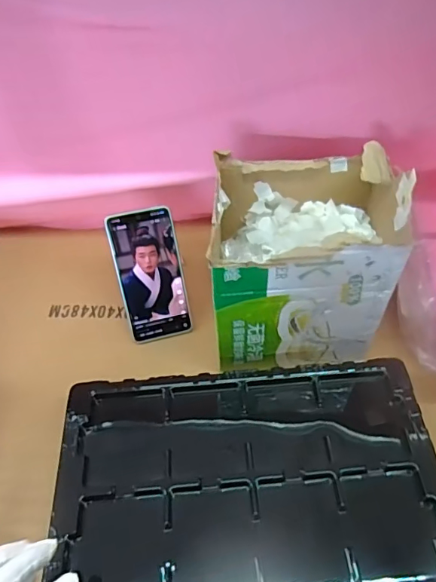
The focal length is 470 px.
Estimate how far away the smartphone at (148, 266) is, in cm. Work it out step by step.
Edges: (135, 211), (164, 338)
Real size parallel to the image plane ≈ 16.3 cm
Apparent size = √((164 - 135)² + (338 - 211)²) = 130 px
Distance = focal length · real size / apparent size = 470 · 16.3 / 130 = 58.9 cm
